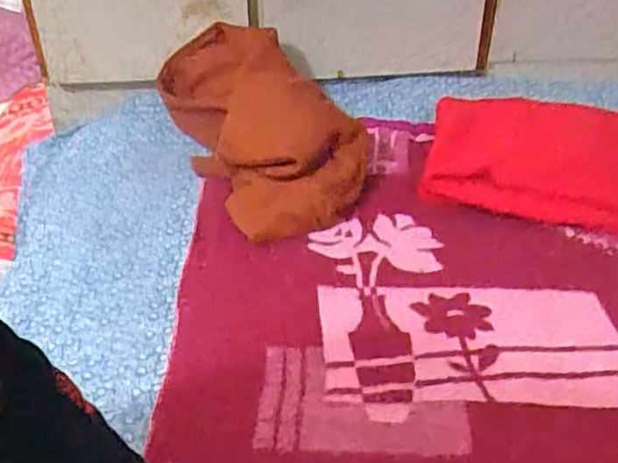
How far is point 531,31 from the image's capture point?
105.8 cm

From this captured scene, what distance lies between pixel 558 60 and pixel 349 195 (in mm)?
455

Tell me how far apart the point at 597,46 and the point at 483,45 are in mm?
166

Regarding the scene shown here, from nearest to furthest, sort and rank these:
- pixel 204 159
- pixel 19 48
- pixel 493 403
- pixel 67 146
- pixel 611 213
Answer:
pixel 493 403 → pixel 611 213 → pixel 204 159 → pixel 67 146 → pixel 19 48

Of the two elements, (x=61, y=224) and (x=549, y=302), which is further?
(x=61, y=224)

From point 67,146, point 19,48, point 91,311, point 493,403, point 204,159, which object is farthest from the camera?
point 19,48

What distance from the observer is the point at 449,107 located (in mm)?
1020

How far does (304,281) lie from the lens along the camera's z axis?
0.754 metres

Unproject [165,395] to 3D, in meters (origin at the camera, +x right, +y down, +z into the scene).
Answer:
(-0.136, 0.155, 0.626)

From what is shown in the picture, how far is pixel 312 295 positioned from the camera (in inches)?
28.80

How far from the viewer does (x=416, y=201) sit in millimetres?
871

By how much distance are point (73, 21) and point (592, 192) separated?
769 millimetres

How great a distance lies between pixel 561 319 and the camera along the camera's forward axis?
71.9 centimetres

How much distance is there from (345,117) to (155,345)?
1.709 feet

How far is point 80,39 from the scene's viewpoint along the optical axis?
1033 millimetres

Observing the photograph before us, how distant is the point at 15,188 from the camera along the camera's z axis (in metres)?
1.082

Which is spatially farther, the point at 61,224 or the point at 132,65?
the point at 132,65

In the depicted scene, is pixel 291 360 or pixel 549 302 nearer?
pixel 291 360

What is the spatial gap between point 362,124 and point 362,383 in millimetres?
478

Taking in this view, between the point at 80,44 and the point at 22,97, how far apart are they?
39.6 cm

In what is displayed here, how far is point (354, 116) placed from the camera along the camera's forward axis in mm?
1057

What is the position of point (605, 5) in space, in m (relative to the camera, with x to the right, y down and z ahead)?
(0.438, -0.336, 1.037)

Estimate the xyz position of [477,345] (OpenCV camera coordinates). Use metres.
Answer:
(0.168, 0.114, 0.691)
